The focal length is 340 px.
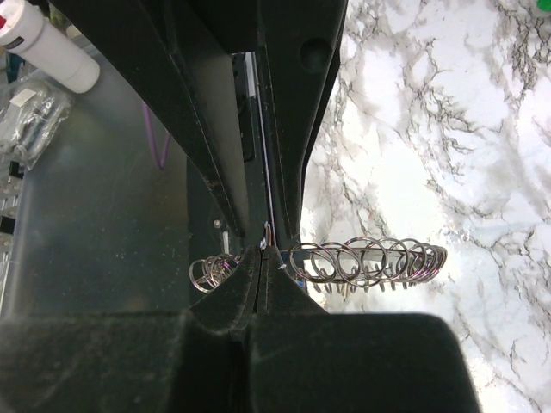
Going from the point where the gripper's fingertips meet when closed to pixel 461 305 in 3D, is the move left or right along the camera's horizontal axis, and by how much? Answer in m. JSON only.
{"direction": "right", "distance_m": 0.195}

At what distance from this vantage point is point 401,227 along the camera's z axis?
390mm

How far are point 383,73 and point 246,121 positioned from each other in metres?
0.205

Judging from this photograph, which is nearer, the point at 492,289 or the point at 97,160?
the point at 492,289

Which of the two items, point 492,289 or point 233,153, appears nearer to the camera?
point 233,153

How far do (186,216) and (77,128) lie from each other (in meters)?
0.343

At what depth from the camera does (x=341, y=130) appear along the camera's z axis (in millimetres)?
455

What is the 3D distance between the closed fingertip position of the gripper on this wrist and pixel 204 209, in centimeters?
35.4

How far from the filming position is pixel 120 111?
624 millimetres

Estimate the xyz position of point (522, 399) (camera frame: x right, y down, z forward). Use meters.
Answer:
(0.224, 0.176, 0.307)

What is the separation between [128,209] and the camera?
0.542 meters

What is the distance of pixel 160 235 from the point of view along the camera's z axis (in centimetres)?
50.4

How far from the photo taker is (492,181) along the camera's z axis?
0.370m

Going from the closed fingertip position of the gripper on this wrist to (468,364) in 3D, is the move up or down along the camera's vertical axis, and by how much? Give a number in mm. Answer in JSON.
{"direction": "down", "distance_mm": 134}

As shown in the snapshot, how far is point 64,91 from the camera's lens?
667 mm

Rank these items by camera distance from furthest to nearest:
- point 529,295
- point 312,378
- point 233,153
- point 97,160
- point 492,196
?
1. point 97,160
2. point 492,196
3. point 529,295
4. point 233,153
5. point 312,378

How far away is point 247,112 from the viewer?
0.513 m

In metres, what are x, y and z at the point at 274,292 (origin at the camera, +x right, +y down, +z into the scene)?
(-0.001, 0.023, 0.092)

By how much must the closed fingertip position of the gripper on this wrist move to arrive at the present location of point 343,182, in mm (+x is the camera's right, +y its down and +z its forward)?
(89, -52, 283)

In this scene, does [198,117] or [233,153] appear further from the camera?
[233,153]

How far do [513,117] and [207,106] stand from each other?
0.409 metres

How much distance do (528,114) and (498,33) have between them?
0.121 metres

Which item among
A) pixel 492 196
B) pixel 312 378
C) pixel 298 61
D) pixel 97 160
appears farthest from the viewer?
pixel 97 160

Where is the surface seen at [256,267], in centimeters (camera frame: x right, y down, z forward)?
(-0.7, 2.0, 11.5)

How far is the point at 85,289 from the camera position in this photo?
52.4 centimetres

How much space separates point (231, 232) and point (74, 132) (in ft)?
1.390

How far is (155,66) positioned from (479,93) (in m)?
0.433
